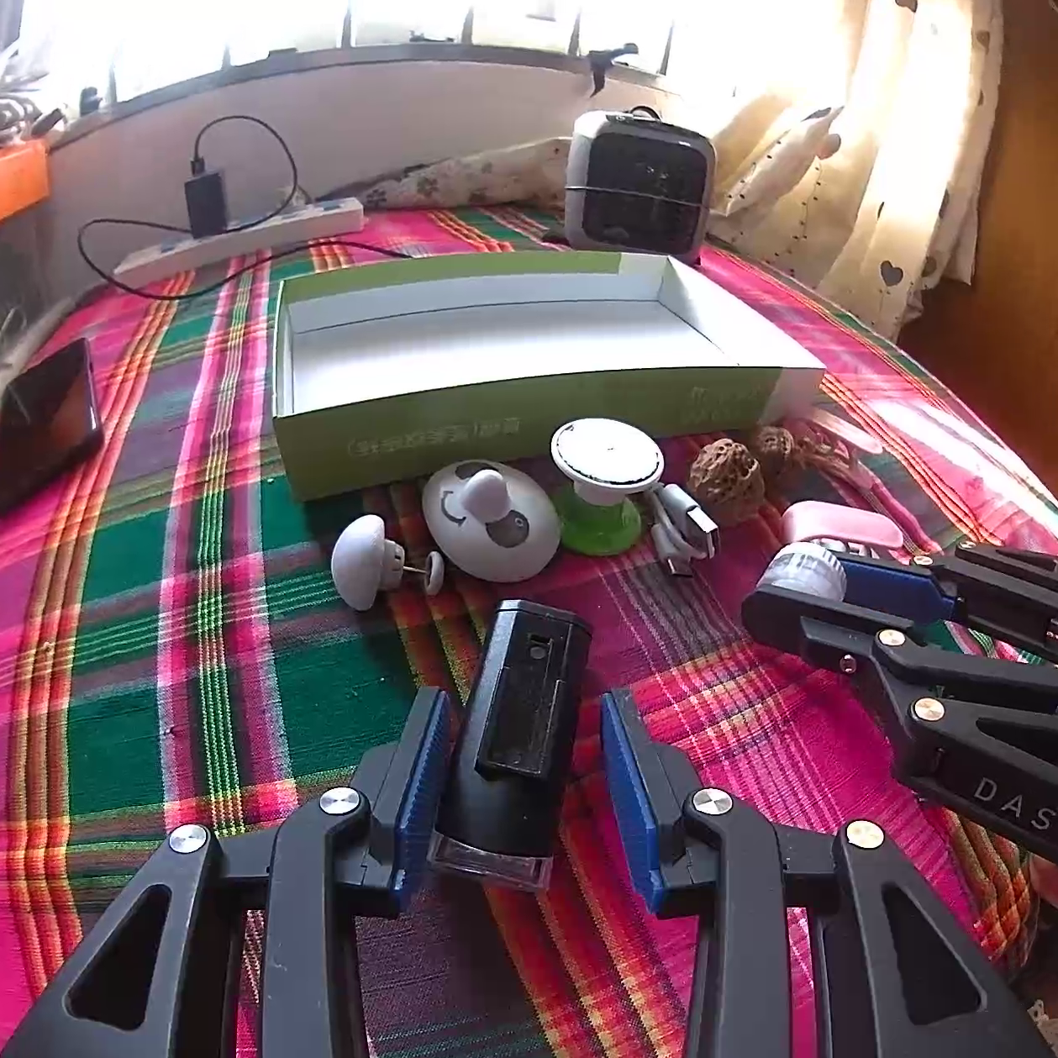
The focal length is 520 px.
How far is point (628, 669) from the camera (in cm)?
14.0
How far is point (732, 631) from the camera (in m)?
0.151
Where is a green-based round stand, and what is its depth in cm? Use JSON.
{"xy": [605, 488], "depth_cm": 14.0}
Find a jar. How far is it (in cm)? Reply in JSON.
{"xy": [802, 568], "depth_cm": 13.8}
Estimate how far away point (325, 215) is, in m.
0.377
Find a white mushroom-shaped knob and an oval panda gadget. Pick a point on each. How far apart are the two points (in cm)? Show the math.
White mushroom-shaped knob: at (361, 560), depth ≈ 13.0 cm
Oval panda gadget: at (492, 522), depth ≈ 14.4 cm
Offset in the image plane ≈ 3.5 cm
Depth offset = 14.4 − 13.0 = 1.4 cm
Total distance = √(offset in the image plane² + depth offset²) = √(3.5² + 1.4²) = 3.8 cm
